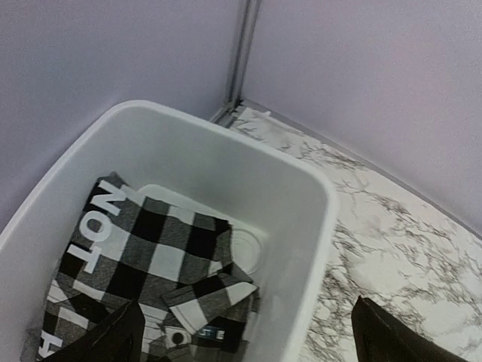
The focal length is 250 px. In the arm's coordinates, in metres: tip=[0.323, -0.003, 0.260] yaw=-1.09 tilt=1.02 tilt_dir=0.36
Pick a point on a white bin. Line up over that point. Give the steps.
White bin: pixel (216, 171)
Where the gripper would land: (217, 328)
Error right in the image ≈ -0.009 m
Error up in the image ≈ 0.183 m
Image right, in the arm's axes = (cos(yaw), sin(yaw)) = (cos(-1.09), sin(-1.09)) = (0.462, -0.887)
Image up, in the arm's axes = (-sin(yaw), cos(yaw)) = (0.887, 0.462)
Move = error right · image right + error up · image up = -0.009 · (0.462, -0.887) + 0.183 · (0.887, 0.462) = (0.158, 0.093) m
Goal = tip + move = (0.323, -0.003) + (0.158, 0.093) = (0.481, 0.090) m
Distance to move = √(0.158² + 0.093²) = 0.183 m
Lined up before the move (within 0.02 m)? 0.183 ≥ 0.02, so no
